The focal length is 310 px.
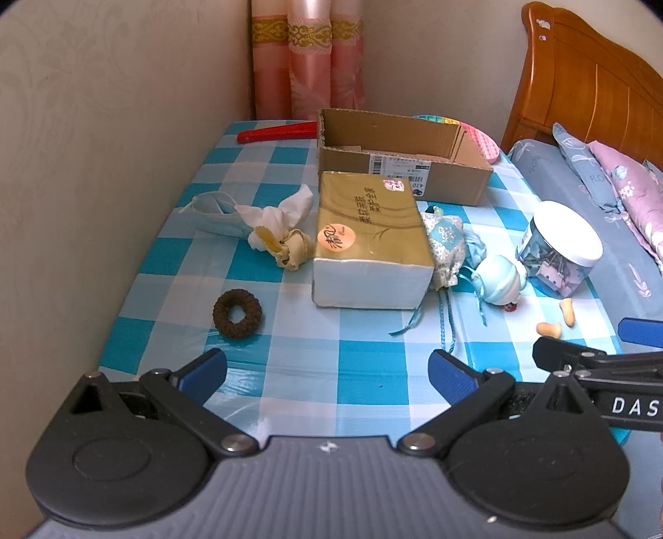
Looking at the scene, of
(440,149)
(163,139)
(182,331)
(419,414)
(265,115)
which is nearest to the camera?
(419,414)

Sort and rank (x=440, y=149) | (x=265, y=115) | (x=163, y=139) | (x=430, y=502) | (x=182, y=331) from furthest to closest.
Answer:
(x=265, y=115)
(x=440, y=149)
(x=163, y=139)
(x=182, y=331)
(x=430, y=502)

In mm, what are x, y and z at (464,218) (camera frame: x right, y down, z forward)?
(174, -76, 362)

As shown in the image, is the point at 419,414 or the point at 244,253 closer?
the point at 419,414

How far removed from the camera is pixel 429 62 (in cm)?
92.1

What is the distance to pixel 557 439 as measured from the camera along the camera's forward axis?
4.9cm

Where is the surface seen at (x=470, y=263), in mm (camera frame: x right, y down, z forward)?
(145, -16, 291)

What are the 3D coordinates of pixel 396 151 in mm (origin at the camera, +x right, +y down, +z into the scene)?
(108, -201, 451)

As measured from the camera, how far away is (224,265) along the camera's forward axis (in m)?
0.295

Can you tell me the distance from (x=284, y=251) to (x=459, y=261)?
0.522 feet

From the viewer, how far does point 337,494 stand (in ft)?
0.148

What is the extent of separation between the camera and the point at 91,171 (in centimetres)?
19.2

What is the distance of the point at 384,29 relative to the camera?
0.839m

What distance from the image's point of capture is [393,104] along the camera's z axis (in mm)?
1078

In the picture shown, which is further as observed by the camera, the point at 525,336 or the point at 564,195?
the point at 564,195

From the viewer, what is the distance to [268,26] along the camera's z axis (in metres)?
0.481

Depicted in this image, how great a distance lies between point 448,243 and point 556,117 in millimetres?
1119

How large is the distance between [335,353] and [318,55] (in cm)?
54.6

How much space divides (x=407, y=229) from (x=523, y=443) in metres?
0.212

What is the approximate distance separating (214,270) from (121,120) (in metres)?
0.182

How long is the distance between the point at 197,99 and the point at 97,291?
31.1 cm

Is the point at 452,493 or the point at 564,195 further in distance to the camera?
the point at 564,195

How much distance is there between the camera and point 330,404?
21.0 centimetres
